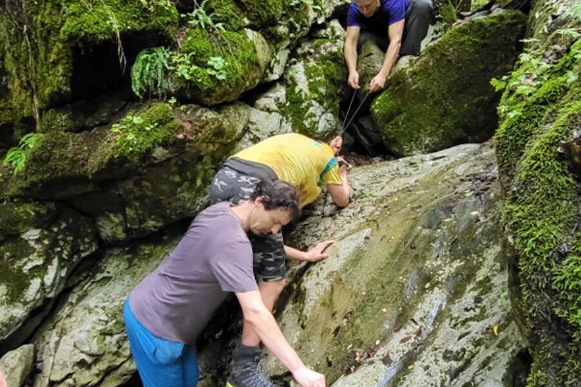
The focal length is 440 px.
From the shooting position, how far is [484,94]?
5.81m

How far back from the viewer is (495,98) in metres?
5.74

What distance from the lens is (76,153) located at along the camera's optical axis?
481cm

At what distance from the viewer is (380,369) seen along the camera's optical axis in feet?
10.3

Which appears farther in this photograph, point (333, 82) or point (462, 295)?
point (333, 82)

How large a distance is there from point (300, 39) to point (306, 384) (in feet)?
17.8

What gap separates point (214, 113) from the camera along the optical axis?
4969mm

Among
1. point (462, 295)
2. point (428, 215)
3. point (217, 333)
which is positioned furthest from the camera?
point (217, 333)

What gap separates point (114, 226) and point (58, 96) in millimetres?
1658

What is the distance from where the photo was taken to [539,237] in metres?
2.03

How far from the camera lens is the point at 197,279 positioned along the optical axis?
3.34 m

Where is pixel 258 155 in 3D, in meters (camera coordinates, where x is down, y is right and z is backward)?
(-0.37, -0.31, -4.21)

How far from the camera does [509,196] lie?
238 centimetres

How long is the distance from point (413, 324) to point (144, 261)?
3673 mm

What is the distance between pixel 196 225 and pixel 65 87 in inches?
108

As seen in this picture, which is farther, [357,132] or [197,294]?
[357,132]

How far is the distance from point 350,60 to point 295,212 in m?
4.25

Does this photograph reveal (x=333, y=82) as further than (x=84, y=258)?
Yes

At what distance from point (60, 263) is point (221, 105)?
2.73 metres

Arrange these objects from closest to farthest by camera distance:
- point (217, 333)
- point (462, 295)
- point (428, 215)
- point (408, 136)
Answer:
point (462, 295) < point (428, 215) < point (217, 333) < point (408, 136)

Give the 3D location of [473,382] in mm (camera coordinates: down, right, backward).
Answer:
(1194, 1152, -2719)

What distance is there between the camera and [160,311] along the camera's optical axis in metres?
3.54

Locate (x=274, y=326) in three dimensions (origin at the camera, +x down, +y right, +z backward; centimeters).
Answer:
(85, -10, -279)
